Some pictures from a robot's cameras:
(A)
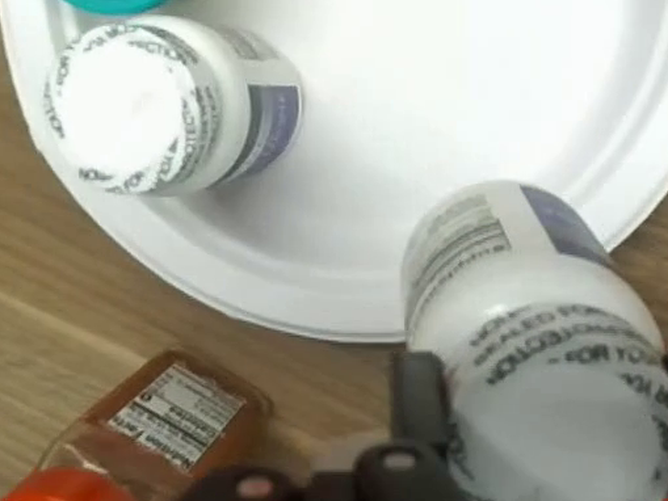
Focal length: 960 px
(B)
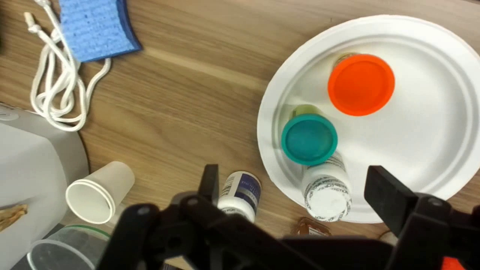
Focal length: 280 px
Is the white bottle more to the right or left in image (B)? right
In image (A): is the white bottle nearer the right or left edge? right
